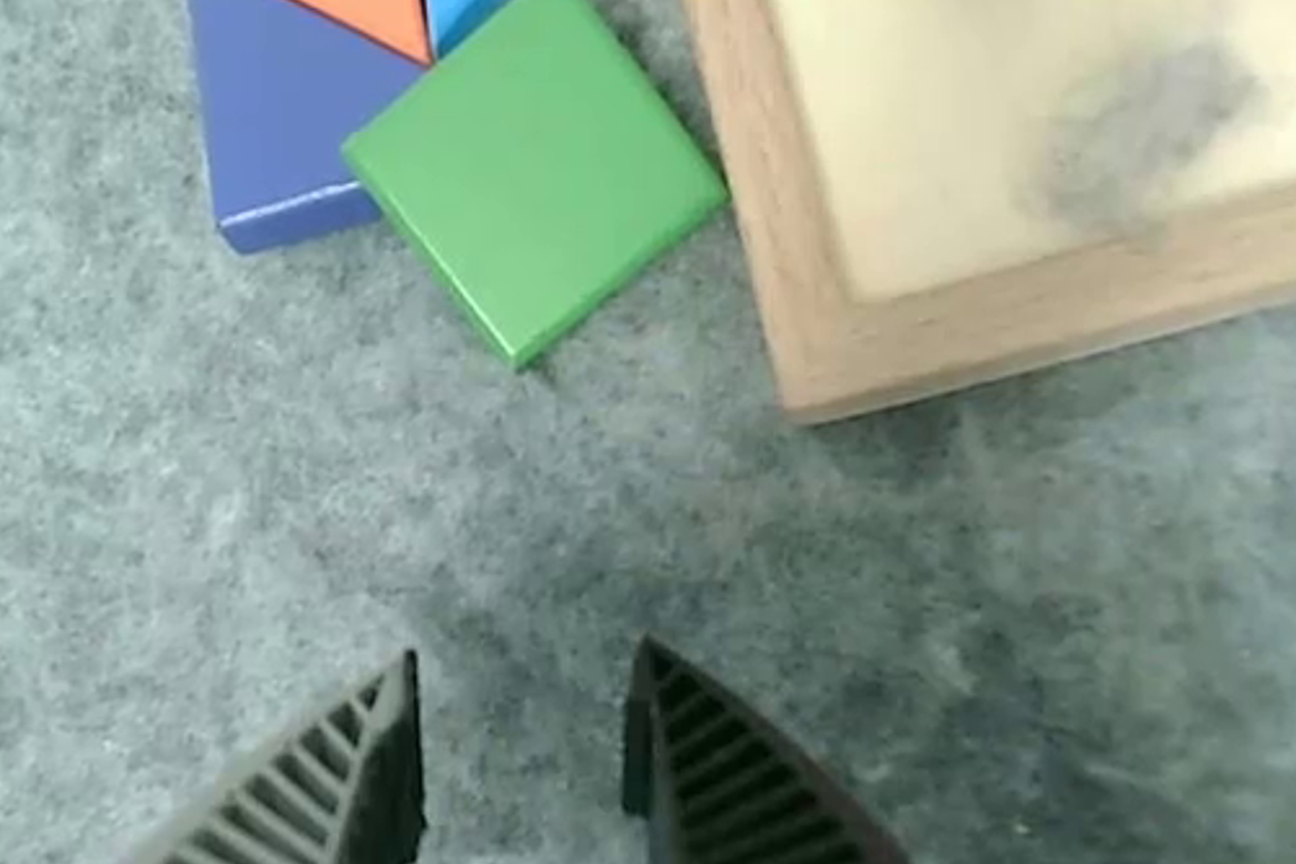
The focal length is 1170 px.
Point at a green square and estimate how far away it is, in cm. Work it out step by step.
Location: (536, 169)
Edges: (448, 57), (627, 277)
Apparent span = √((627 - 448)² + (277 - 57)²) = 284 px
Real span ≈ 3.5 cm
Distance = focal length × real span / apparent span = 1170 × 3.5 / 284 = 14.4 cm
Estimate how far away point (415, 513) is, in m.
0.153
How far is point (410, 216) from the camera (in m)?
0.143
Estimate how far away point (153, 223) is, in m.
0.169
